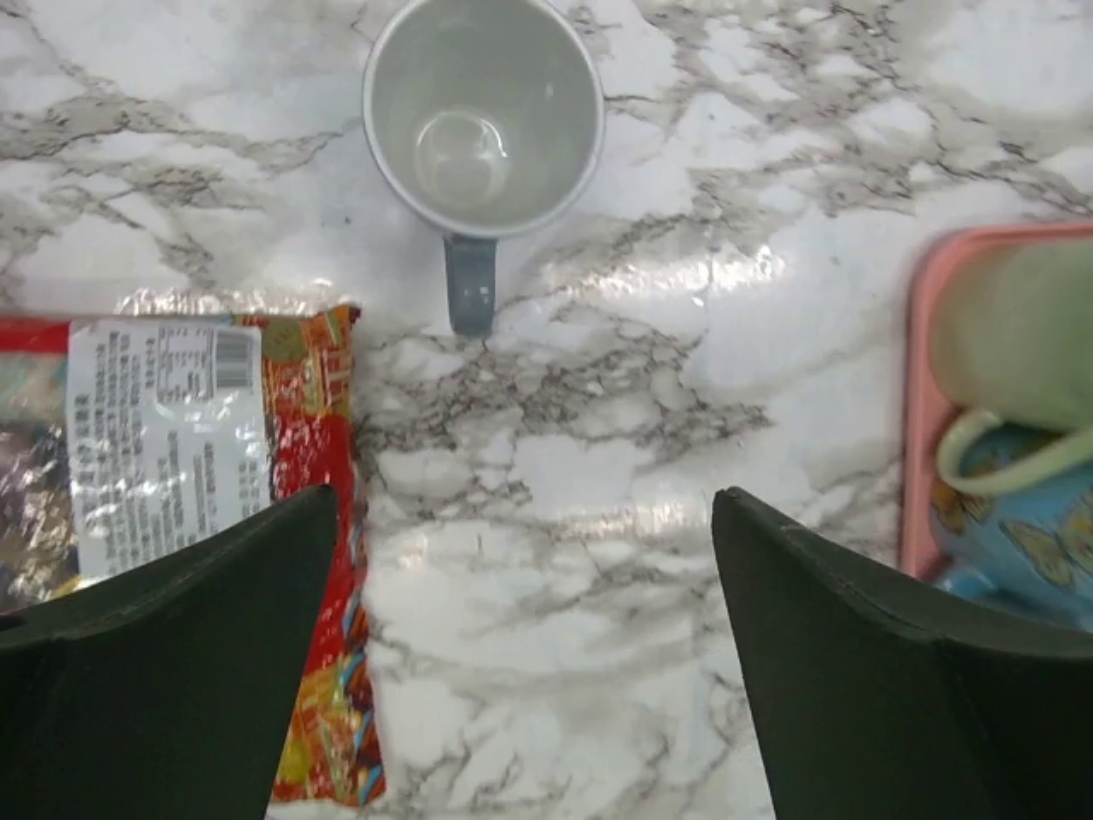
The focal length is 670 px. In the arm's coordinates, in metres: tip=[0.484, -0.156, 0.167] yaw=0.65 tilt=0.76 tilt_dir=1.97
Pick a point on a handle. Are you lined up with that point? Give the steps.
Handle: pixel (468, 257)
Spot straight below the gripper: (458, 414)
Gap right in the picture ≈ -0.002 m
Gap up in the picture ≈ 0.060 m
Picture right, in the arm's axes = (cos(yaw), sin(yaw)) = (cos(0.65), sin(0.65)) = (0.796, 0.605)
Picture up, in the arm's axes = (-sin(yaw), cos(yaw)) = (-0.605, 0.796)
Move = gap right * picture right + gap up * picture up = -0.002 * (0.796, 0.605) + 0.060 * (-0.605, 0.796) = (-0.038, 0.047) m
Goal = tip + move = (0.484, -0.156) + (-0.038, 0.047) = (0.446, -0.109) m
Length of the move = sqrt((-0.038)^2 + 0.047^2) = 0.060 m
Lined up (within 0.02 m)? 0.060 >= 0.02, so no
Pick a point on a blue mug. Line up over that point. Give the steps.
Blue mug: pixel (1018, 547)
Spot straight below the gripper: (458, 414)
Gap right in the picture ≈ 0.243 m
Gap up in the picture ≈ -0.060 m
Picture right, in the arm's axes = (cos(yaw), sin(yaw)) = (cos(0.65), sin(0.65)) = (0.796, 0.605)
Picture up, in the arm's axes = (-sin(yaw), cos(yaw)) = (-0.605, 0.796)
Move = gap right * picture right + gap up * picture up = 0.243 * (0.796, 0.605) + (-0.060) * (-0.605, 0.796) = (0.230, 0.099) m
Goal = tip + move = (0.484, -0.156) + (0.230, 0.099) = (0.714, -0.057) m
Length of the move = sqrt(0.230^2 + 0.099^2) = 0.250 m
Already lined up (within 0.02 m)? 0.250 >= 0.02, so no
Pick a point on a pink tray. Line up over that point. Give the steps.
Pink tray: pixel (931, 410)
Spot straight below the gripper: (458, 414)
Gap right in the picture ≈ 0.236 m
Gap up in the picture ≈ -0.005 m
Picture right, in the arm's axes = (cos(yaw), sin(yaw)) = (cos(0.65), sin(0.65)) = (0.796, 0.605)
Picture up, in the arm's axes = (-sin(yaw), cos(yaw)) = (-0.605, 0.796)
Move = gap right * picture right + gap up * picture up = 0.236 * (0.796, 0.605) + (-0.005) * (-0.605, 0.796) = (0.191, 0.139) m
Goal = tip + move = (0.484, -0.156) + (0.191, 0.139) = (0.675, -0.017) m
Length of the move = sqrt(0.191^2 + 0.139^2) = 0.236 m
Already lined up (within 0.02 m)? 0.236 >= 0.02, so no
